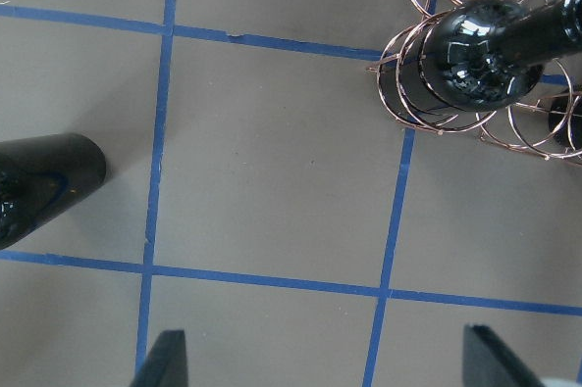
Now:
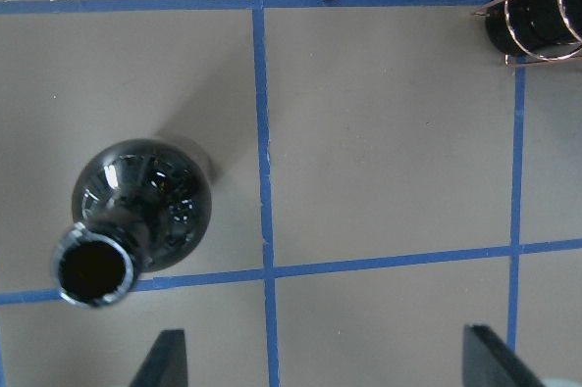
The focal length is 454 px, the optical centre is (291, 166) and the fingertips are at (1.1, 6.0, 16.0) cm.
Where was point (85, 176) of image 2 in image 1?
out of view
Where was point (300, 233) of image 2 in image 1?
[180, 239]
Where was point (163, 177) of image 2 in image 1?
out of view
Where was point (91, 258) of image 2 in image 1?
out of view
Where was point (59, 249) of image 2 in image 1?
out of view
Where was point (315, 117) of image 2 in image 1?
[208, 139]
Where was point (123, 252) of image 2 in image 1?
out of view
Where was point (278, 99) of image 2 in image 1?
[175, 118]
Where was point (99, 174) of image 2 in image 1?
out of view
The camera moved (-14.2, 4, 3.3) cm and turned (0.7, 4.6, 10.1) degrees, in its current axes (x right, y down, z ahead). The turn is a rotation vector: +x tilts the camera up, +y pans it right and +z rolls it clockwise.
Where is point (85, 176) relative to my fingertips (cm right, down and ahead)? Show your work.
In image 1: out of view, so can't triangulate
Estimated depth ≈ 23.7 cm
Right of the camera = (x - centre x) · depth / focal length = (85 - 291) · 23.7 / 454 = -10.8 cm
Down from the camera = (y - centre y) · depth / focal length = (176 - 166) · 23.7 / 454 = 0.5 cm
Offset = (right, down, depth) - fingertips = (-10.8, 0.5, 23.7) - (1.1, 6.0, 16.0) = (-11.9, -5.5, 7.7) cm
Between the fingers? no
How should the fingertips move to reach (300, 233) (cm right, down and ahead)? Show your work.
In image 1: (180, 239)
Lens distortion: small
With the camera's turn undone = (180, 239) rotated by (-0.7, -4.6, -10.1) degrees = (156, 268)
Disparity in x = 156 - 300 = -144 px
Pixels from centre = 156 - 291 = -135 px
Depth = (focal length · move right - pixels from centre · move ahead) / disparity = (454 · (-14.2) - (-135) · 3.3) / (-144) = (-6446.8 - (-445.5)) / (-144) = -6001.3 / (-144) = 41.7 cm
Right of the camera = (x - centre x) · depth / focal length = (300 - 291) · 41.7 / 454 = 0.8 cm
Down from the camera = (y - centre y) · depth / focal length = (233 - 166) · 41.7 / 454 = 6.2 cm
Offset = (right, down, depth) - fingertips = (0.8, 6.2, 41.7) - (1.1, 6.0, 16.0) = (-0.3, 0.2, 25.7) cm
Between the fingers? no
